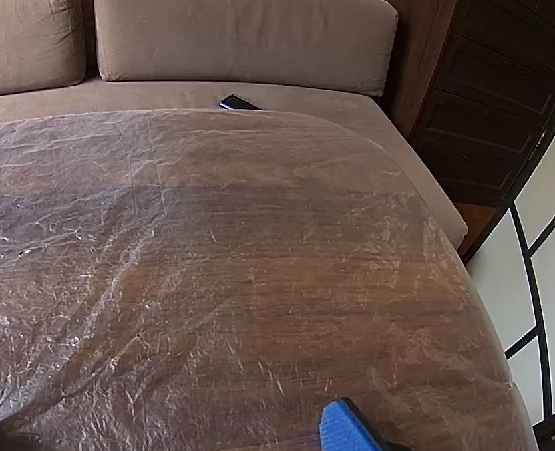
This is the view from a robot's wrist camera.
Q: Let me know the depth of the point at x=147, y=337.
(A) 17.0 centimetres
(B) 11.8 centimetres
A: B
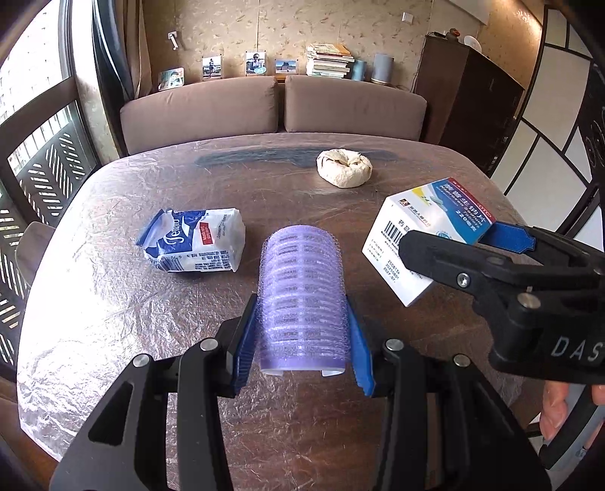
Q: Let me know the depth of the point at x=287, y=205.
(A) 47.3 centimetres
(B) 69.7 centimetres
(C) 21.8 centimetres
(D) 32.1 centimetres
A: C
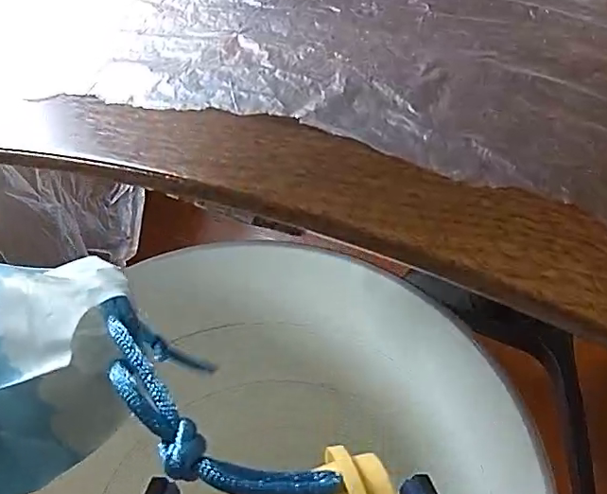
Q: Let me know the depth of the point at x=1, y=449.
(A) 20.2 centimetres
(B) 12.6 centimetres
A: B
